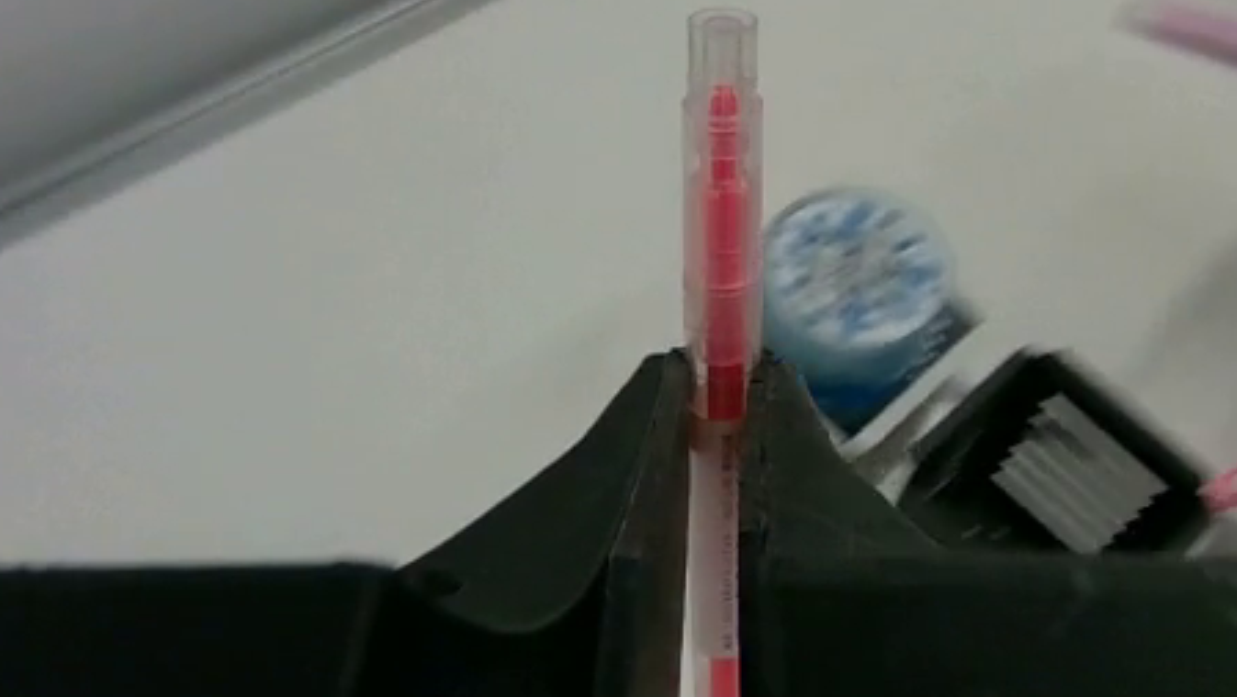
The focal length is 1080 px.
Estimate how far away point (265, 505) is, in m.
0.423
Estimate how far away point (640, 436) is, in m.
0.112
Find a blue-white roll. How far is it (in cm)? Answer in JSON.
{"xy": [858, 268], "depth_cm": 35.0}
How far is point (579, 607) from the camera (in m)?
0.065
